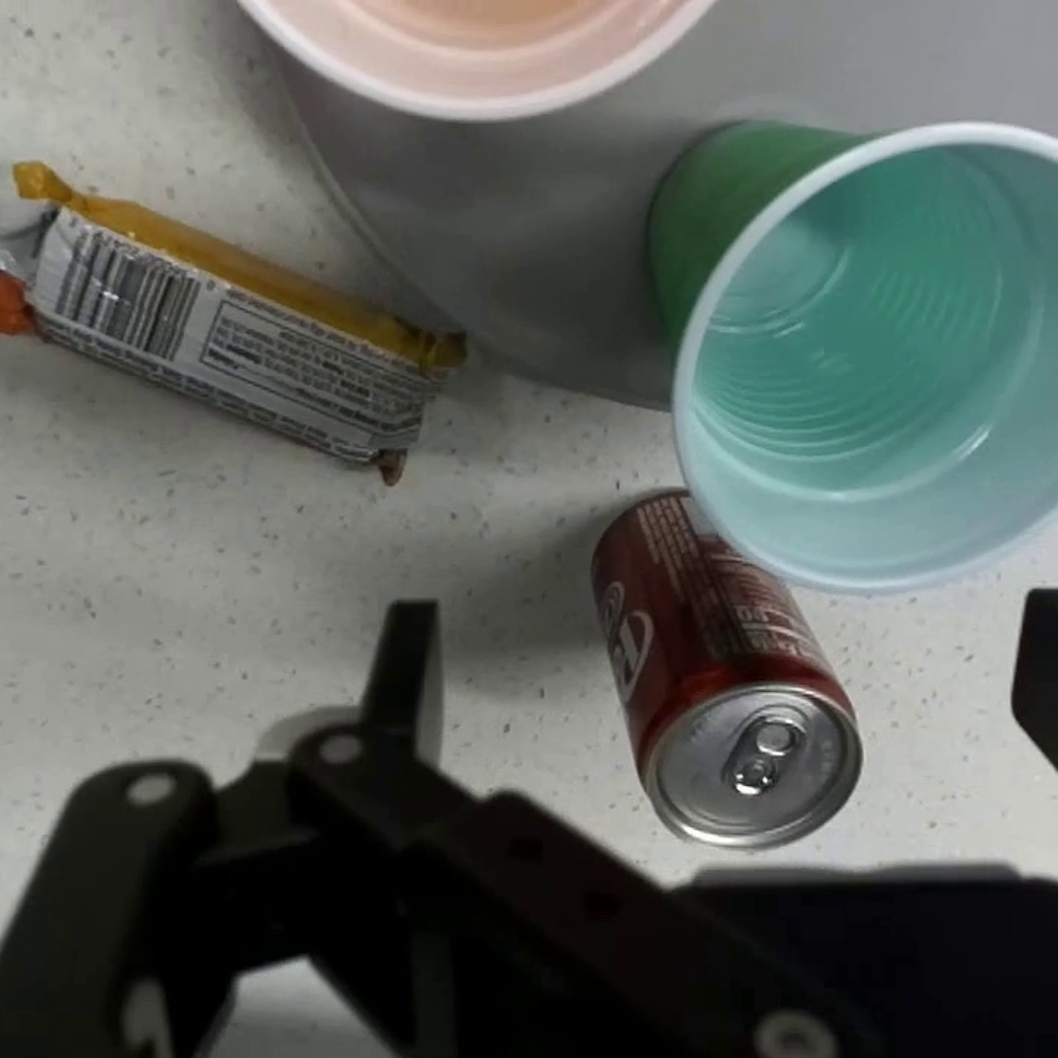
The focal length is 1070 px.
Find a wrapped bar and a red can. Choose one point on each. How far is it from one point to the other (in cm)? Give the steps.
Wrapped bar: at (224, 332), depth ≈ 28.3 cm
Red can: at (703, 631), depth ≈ 27.4 cm
Offset across the image ≈ 14.7 cm
Depth offset = 28.3 - 27.4 = 0.9 cm
Distance = √(offset across the image² + depth offset²) = √(14.7² + 0.9²) = 14.7 cm
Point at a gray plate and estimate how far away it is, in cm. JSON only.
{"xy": [532, 250], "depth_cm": 29.9}
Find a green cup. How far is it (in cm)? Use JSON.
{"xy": [907, 366], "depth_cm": 26.2}
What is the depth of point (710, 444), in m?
0.23
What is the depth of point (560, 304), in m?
0.30
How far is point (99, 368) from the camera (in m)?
0.31
